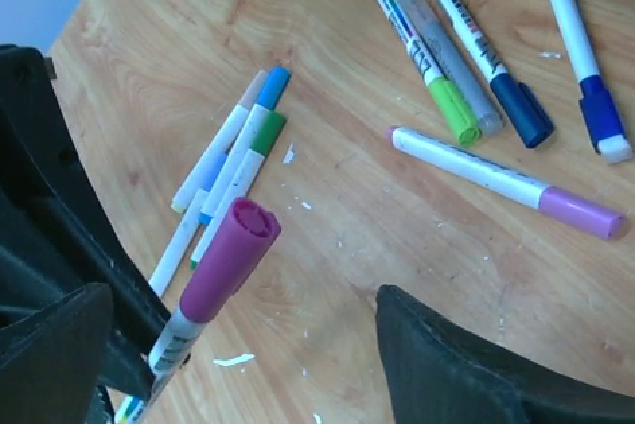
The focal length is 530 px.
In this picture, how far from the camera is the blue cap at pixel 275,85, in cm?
36.7 cm
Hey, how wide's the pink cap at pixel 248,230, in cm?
1.1 cm
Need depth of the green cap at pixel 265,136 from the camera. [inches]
14.1 in
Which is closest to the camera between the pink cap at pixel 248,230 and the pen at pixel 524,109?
the pink cap
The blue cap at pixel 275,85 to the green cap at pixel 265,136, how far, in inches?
1.5 in
